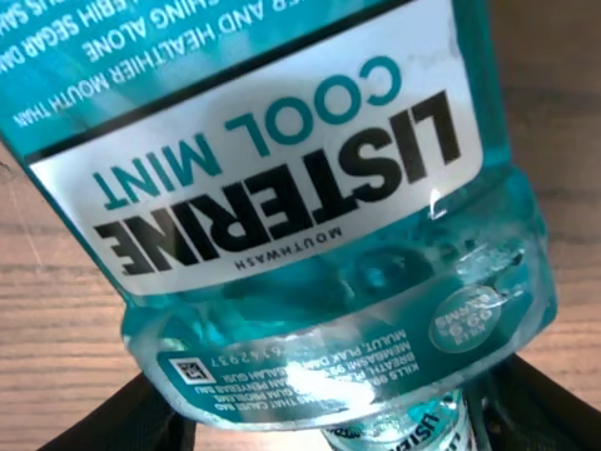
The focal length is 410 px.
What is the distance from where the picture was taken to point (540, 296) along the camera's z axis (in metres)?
0.07

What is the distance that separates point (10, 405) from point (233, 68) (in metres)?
0.14

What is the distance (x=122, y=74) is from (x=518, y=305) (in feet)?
0.22

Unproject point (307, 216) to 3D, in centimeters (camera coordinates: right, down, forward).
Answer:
(0.1, -0.1, 5.5)

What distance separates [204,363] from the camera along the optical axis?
63 mm

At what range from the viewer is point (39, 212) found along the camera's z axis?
98 millimetres

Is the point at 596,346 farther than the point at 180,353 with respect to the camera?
Yes

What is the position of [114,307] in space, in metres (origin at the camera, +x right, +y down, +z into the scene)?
(-0.049, 0.022, 0.110)

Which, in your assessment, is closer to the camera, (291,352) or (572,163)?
(291,352)

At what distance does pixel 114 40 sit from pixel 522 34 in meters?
0.07

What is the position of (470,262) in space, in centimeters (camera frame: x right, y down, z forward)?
(2.5, 0.5, 5.8)

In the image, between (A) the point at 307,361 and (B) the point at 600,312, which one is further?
(B) the point at 600,312

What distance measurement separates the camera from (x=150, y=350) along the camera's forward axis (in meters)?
0.07

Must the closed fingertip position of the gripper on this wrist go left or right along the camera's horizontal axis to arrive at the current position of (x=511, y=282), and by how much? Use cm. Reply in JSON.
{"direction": "right", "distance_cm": 2.8}

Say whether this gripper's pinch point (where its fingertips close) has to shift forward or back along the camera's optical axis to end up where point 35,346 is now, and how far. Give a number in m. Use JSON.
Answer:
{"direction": "forward", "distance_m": 0.025}

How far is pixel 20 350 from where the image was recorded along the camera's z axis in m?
0.12

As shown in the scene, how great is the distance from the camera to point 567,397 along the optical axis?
62 mm

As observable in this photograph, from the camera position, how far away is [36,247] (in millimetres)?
103

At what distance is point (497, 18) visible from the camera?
0.233ft

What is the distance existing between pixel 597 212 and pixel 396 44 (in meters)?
0.07

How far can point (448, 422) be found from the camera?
78 millimetres

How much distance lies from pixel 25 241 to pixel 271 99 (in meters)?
0.08

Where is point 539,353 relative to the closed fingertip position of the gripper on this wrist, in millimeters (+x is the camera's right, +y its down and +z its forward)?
(61, 1, 13)

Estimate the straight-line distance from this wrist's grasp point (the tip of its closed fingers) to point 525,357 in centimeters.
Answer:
5.9

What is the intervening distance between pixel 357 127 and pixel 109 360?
0.349ft

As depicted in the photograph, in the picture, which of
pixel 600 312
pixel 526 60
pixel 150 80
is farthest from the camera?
pixel 600 312

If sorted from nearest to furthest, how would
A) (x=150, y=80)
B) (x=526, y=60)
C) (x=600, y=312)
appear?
(x=150, y=80) < (x=526, y=60) < (x=600, y=312)
